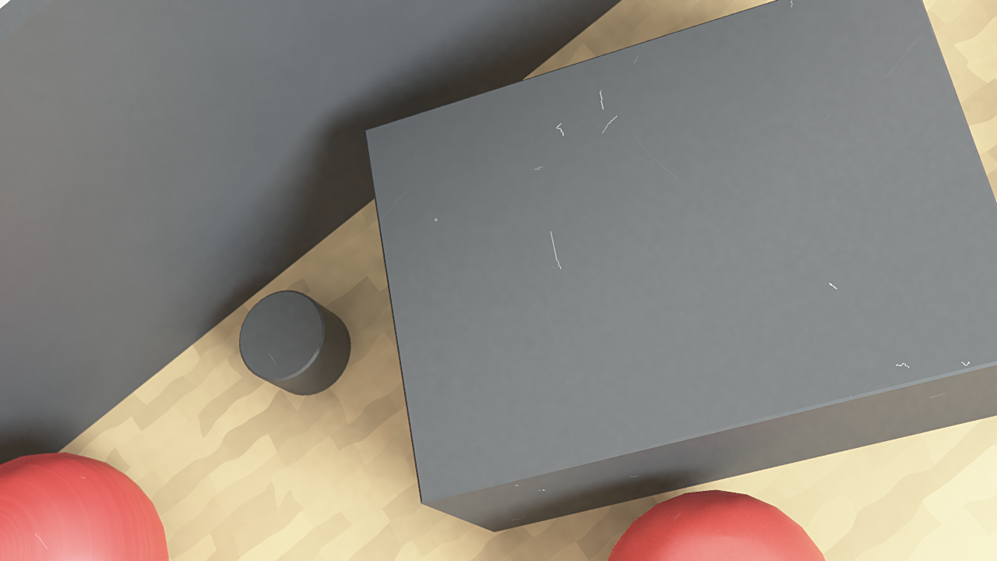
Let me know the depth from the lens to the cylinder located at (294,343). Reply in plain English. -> From the look of it, the cylinder located at (294,343) is 0.415 metres from the camera.
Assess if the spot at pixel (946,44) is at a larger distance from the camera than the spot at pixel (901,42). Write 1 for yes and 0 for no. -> 1
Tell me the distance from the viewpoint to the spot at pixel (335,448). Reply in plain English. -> From the look of it, the spot at pixel (335,448) is 0.425 metres from the camera.
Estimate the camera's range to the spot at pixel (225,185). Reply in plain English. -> The z-distance from the camera to the spot at pixel (225,185) is 0.394 metres.
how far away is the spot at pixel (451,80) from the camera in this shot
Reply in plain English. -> The spot at pixel (451,80) appears at a camera distance of 0.423 metres.
